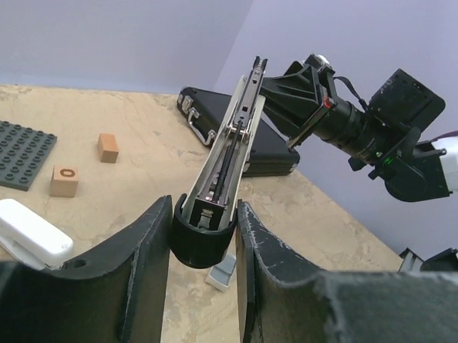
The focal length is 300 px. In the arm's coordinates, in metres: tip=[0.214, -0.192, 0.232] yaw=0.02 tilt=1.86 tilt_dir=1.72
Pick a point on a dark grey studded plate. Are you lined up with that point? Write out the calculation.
Dark grey studded plate: at (8, 153)
Where the gripper would land if lowered straight down: (203, 210)
Offset right in the image ≈ -0.215 m
Offset up in the image ≈ 0.245 m
Image right, in the arm's axes = (cos(yaw), sin(yaw)) = (cos(0.02), sin(0.02)) = (1.000, 0.020)
Image up, in the arm's axes = (-sin(yaw), cos(yaw)) = (-0.020, 1.000)
Move = offset right · image right + offset up · image up = -0.215 · (1.000, 0.020) + 0.245 · (-0.020, 1.000) = (-0.220, 0.241) m
Target = tip + move = (0.214, -0.192) + (-0.220, 0.241) = (-0.006, 0.049) m
Length of the move = √((-0.220)² + 0.241²) = 0.326 m
Lined up (within 0.02 m)? 0.326 ≥ 0.02, so no
